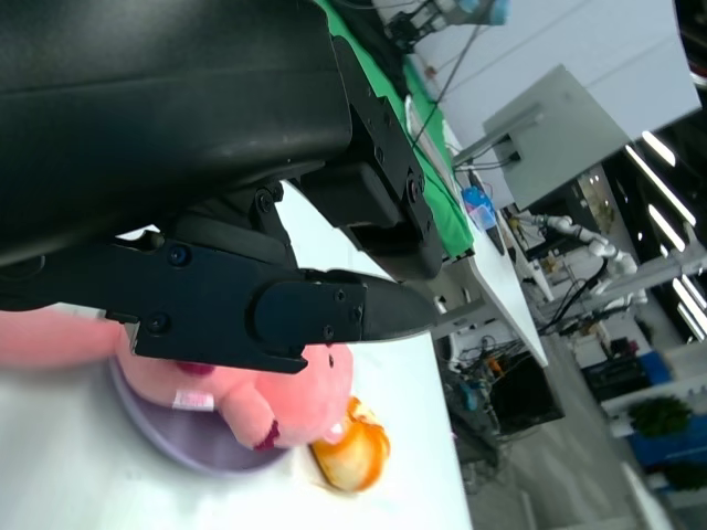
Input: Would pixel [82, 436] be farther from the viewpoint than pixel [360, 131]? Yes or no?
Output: yes
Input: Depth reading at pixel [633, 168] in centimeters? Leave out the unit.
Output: 533.6
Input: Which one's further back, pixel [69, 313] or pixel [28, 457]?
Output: pixel [69, 313]
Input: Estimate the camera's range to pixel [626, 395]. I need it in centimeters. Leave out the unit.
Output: 646.6
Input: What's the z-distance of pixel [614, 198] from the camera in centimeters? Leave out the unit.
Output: 544.8
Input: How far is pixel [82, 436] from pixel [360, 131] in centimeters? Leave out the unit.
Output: 26.6
